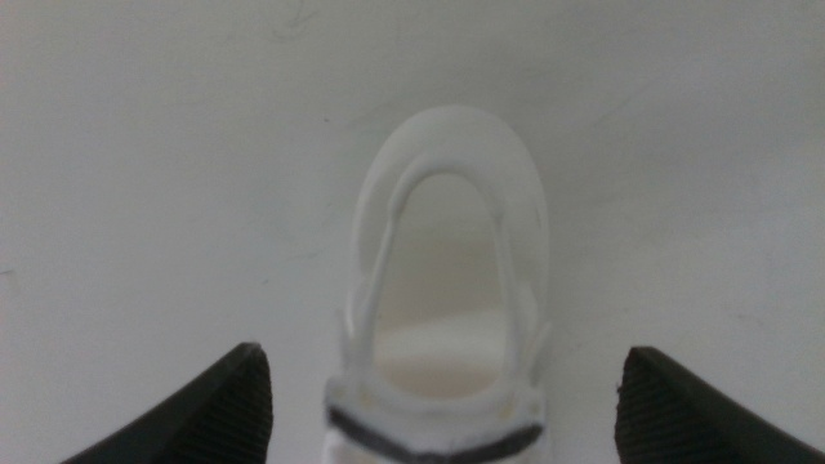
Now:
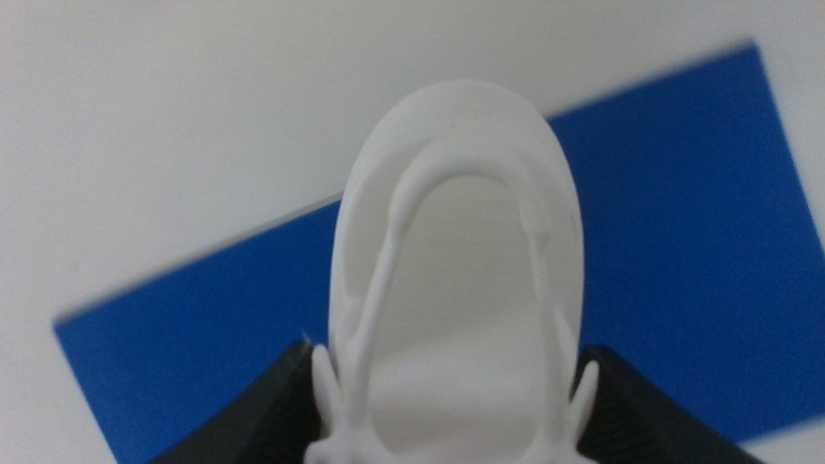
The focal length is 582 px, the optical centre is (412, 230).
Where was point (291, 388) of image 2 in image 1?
on the gripper
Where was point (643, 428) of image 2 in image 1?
on the gripper
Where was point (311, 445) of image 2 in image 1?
on the gripper
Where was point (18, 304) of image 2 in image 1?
out of view
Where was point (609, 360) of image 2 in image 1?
on the gripper
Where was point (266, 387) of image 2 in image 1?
on the gripper
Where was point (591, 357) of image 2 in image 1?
on the gripper
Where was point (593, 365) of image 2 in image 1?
on the gripper
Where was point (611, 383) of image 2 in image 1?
on the gripper
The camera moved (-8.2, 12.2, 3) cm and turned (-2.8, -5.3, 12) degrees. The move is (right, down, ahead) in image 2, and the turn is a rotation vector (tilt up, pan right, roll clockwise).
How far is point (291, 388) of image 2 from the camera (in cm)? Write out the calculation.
In image 1: it moves with the camera, so can't triangulate
Depth: about 9.5 cm
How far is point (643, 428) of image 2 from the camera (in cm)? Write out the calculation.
In image 1: it moves with the camera, so can't triangulate
Depth: about 8.6 cm
